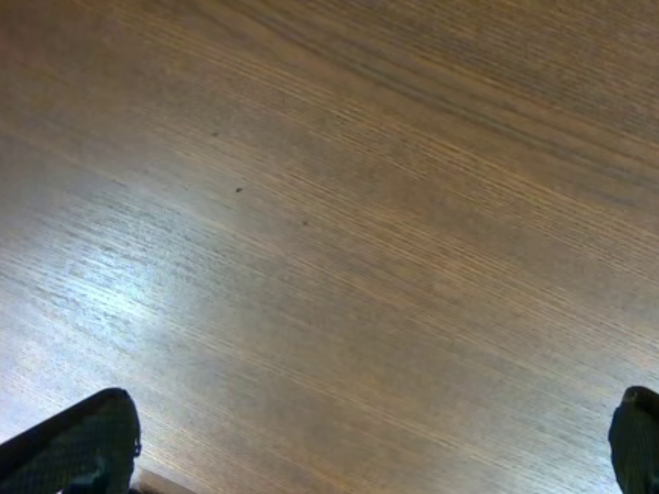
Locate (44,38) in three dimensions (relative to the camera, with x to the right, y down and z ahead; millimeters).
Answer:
(-156, -115, 285)

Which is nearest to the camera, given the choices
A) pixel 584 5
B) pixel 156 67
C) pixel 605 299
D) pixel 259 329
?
pixel 584 5

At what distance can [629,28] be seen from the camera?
20.4 centimetres

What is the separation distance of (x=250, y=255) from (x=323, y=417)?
0.367 feet

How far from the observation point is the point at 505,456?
11.22 inches

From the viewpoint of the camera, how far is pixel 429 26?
0.747 feet

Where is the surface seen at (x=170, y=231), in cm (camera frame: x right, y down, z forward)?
(-9.2, -0.9, 30.0)

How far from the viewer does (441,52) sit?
0.229 metres

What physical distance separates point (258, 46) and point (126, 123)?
0.090 metres

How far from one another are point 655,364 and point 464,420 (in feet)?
0.359

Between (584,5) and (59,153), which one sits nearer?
(584,5)

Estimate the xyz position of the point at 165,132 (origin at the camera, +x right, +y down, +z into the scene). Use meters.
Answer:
(-0.089, -0.063, 0.281)

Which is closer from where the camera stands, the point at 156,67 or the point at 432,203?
the point at 432,203

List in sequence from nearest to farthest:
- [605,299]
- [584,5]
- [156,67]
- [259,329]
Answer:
[584,5]
[605,299]
[156,67]
[259,329]

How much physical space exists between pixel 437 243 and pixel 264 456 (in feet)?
0.618

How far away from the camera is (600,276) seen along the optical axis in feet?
0.783

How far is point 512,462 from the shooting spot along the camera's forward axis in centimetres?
28.5

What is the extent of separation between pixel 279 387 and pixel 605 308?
196 mm

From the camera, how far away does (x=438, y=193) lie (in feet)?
0.818

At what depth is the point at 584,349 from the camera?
0.827 feet

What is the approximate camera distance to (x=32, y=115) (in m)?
0.301

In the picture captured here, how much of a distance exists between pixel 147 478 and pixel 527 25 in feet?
1.238

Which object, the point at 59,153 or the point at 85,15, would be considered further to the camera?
the point at 59,153
